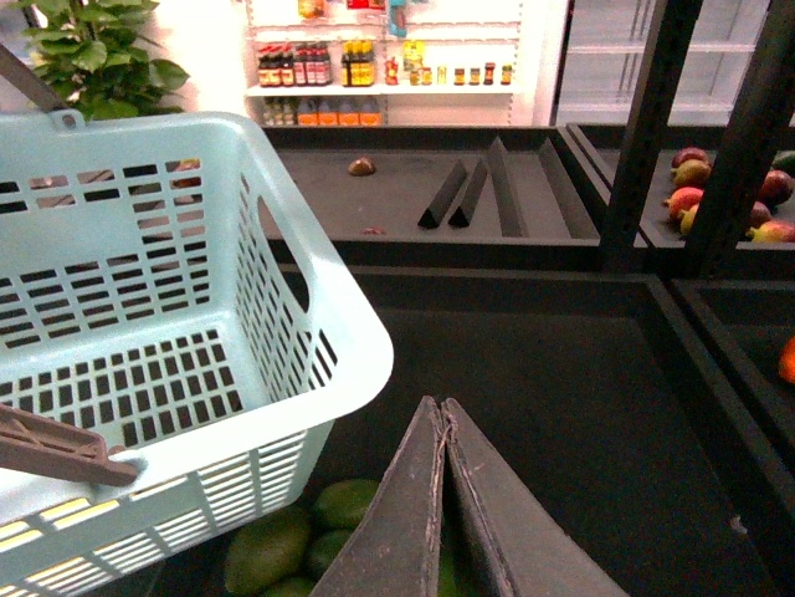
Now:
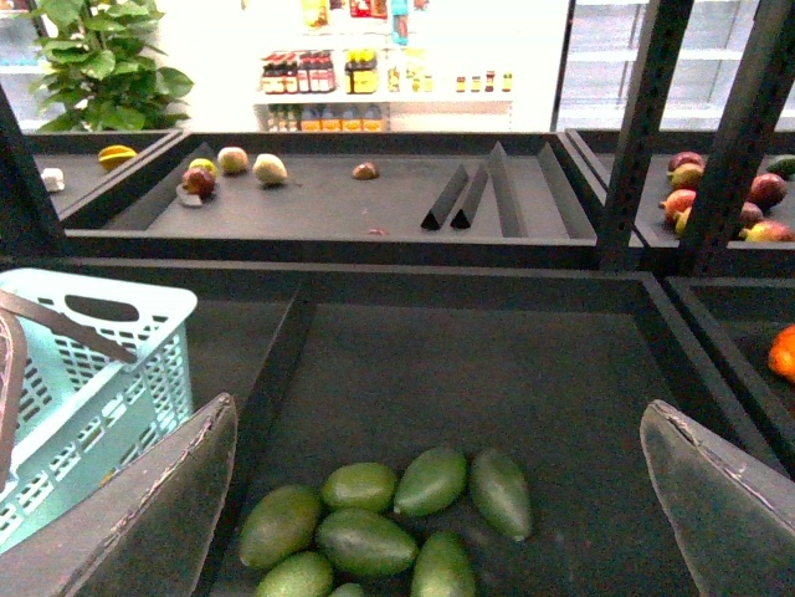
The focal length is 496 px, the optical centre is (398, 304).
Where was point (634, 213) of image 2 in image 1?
[639, 214]
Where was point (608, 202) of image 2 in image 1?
[611, 201]
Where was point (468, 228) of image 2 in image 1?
[467, 226]
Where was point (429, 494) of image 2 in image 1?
hidden
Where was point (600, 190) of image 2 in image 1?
[603, 188]
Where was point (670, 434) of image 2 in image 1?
on the gripper
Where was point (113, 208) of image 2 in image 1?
hidden
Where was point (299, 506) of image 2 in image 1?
[291, 527]
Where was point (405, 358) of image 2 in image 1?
[402, 364]
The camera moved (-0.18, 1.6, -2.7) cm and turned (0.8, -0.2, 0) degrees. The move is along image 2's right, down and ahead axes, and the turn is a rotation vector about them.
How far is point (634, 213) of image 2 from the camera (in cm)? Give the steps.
Match in image 1: (639, 214)
Lens distortion: small
With the camera's turn undone = (639, 214) rotated by (-0.8, 0.2, 0) degrees = (641, 221)
Disparity in y = 221 − 213 = 8 px, too small to triangulate
Depth by eye ≈ 77.5 cm
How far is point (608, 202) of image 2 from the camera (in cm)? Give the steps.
Match in image 1: (611, 201)
Lens distortion: small
With the camera's turn undone = (611, 201) rotated by (-0.8, 0.2, 0) degrees = (612, 208)
Disparity in y = 208 − 202 = 6 px, too small to triangulate
Depth by eye ≈ 78.3 cm
